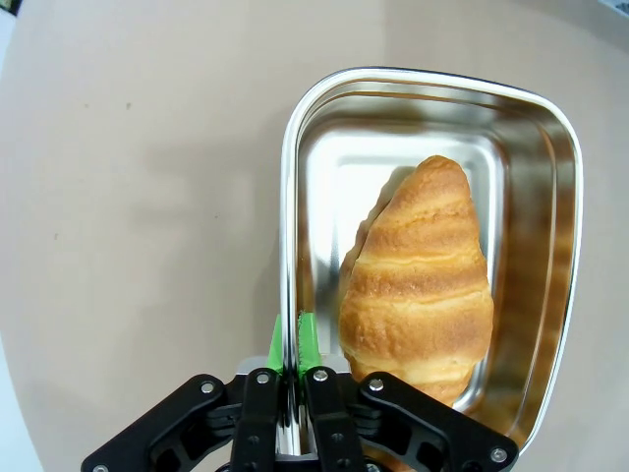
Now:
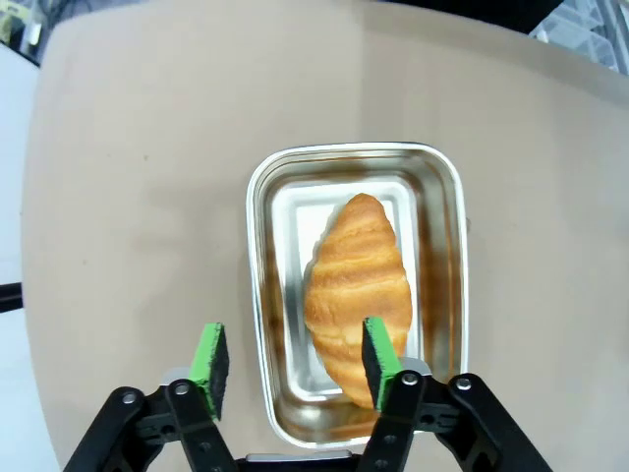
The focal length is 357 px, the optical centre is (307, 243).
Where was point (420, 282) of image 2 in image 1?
[496, 283]
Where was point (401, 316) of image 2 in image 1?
[484, 343]
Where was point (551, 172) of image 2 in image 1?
out of view
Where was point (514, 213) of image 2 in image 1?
[604, 200]
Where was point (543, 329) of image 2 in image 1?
[611, 341]
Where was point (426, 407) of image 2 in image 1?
on the gripper
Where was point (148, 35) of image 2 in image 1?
out of view
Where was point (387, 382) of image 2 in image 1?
on the gripper
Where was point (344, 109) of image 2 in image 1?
[410, 37]
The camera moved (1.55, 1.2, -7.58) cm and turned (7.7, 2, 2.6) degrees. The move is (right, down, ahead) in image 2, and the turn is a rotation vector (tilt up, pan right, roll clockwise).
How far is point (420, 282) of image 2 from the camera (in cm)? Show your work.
Same point in image 1: (496, 283)
Lens distortion: too large to triangulate
Estimated depth ≈ 24.8 cm
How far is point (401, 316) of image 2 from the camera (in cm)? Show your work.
Same point in image 1: (484, 343)
Lens distortion: too large to triangulate
Estimated depth ≈ 20.5 cm
